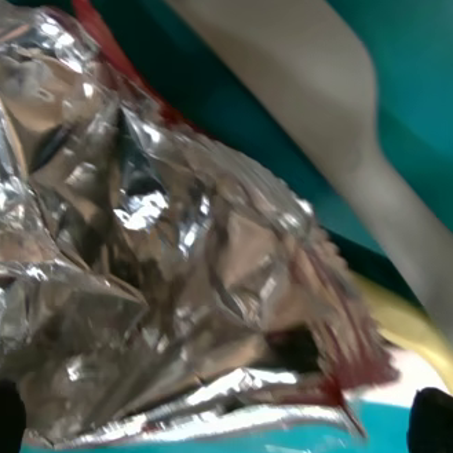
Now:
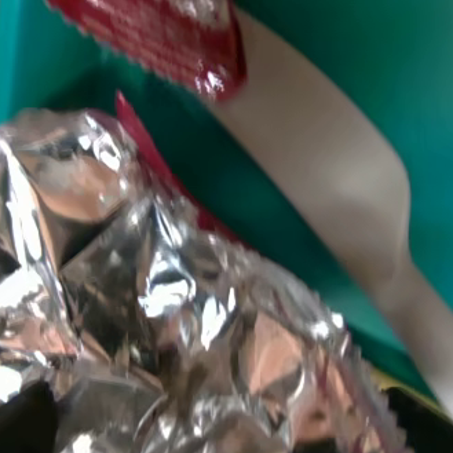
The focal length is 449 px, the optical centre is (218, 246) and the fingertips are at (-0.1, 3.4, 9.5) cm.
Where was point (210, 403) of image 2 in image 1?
[190, 306]
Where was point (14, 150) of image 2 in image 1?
out of view
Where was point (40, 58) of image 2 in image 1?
out of view
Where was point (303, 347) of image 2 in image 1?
[274, 239]
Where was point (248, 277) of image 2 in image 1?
[218, 176]
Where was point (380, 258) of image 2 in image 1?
[348, 149]
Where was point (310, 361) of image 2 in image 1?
[281, 251]
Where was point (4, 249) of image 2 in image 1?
out of view
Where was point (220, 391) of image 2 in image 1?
[199, 294]
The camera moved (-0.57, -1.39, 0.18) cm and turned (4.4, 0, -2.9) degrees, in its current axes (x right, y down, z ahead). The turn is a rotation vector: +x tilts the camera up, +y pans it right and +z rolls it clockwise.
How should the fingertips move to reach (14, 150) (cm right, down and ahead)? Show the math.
Match in image 1: out of view, so can't triangulate
Depth ≈ 7.8 cm
Right of the camera = (x - centre x) * depth / focal length = (14 - 218) * 7.8 / 449 = -3.5 cm
Down from the camera = (y - centre y) * depth / focal length = (150 - 246) * 7.8 / 449 = -1.7 cm
From the fingertips = (right, down, depth) - fingertips = (-3.5, -1.7, 7.8) - (-0.1, 3.4, 9.5) = (-3.4, -5.1, -1.7) cm
Between the fingers? no
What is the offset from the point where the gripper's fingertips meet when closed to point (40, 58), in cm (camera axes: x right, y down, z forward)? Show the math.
Match in image 1: out of view, so can't triangulate
Depth ≈ 8.9 cm
Right of the camera = (x - centre x) * depth / focal length = (40 - 218) * 8.9 / 449 = -3.5 cm
Down from the camera = (y - centre y) * depth / focal length = (58 - 246) * 8.9 / 449 = -3.7 cm
From the fingertips = (right, down, depth) - fingertips = (-3.5, -3.7, 8.9) - (-0.1, 3.4, 9.5) = (-3.4, -7.1, -0.6) cm
Between the fingers? no
